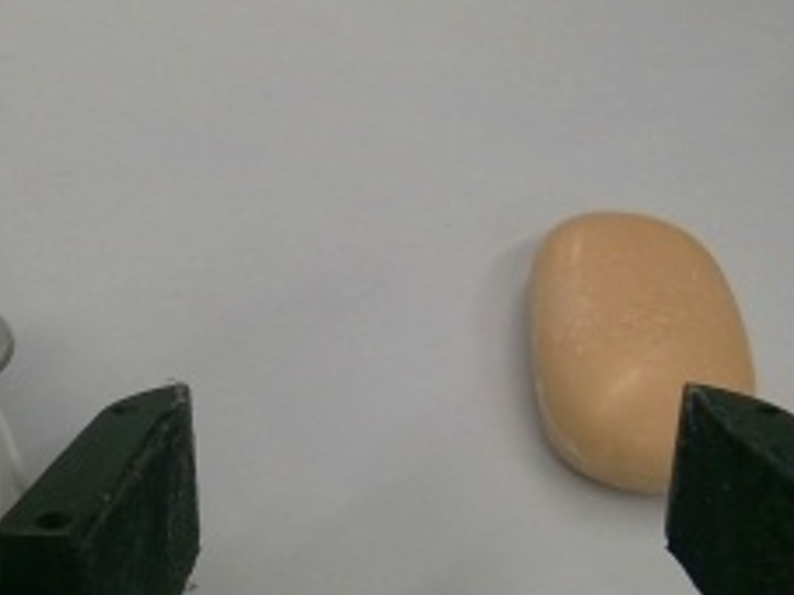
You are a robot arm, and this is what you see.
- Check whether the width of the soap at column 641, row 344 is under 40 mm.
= no
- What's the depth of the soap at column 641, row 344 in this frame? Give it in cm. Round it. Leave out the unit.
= 19
